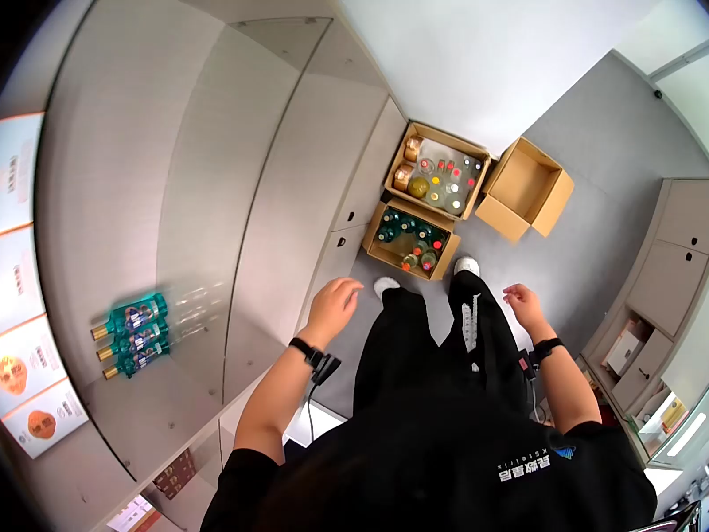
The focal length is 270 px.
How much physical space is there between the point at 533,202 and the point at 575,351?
1025mm

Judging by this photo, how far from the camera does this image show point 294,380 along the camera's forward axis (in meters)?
0.440

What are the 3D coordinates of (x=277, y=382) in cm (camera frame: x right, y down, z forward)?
(-13.6, 19.9, 42.7)

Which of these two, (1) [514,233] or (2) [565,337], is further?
(2) [565,337]

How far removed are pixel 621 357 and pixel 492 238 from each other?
1.105 metres

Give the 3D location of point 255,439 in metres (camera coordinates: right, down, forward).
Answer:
(-0.160, 0.267, 0.342)

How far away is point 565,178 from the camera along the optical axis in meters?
0.923

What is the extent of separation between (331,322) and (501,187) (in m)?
0.975

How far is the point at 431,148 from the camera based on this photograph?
3.947ft

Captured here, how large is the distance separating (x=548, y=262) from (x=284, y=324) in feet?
4.131

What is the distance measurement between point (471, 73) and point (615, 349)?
66.95 inches

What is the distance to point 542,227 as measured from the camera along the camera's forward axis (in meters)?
1.069

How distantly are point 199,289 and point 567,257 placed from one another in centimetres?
164.5

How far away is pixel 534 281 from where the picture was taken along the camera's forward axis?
1151 mm

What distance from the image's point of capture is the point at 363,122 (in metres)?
0.723

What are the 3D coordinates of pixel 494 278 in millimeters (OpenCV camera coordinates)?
(711, 63, 1259)

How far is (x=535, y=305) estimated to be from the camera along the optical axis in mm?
495

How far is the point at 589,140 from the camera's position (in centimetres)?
103.7

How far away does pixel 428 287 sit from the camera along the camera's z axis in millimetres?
1404
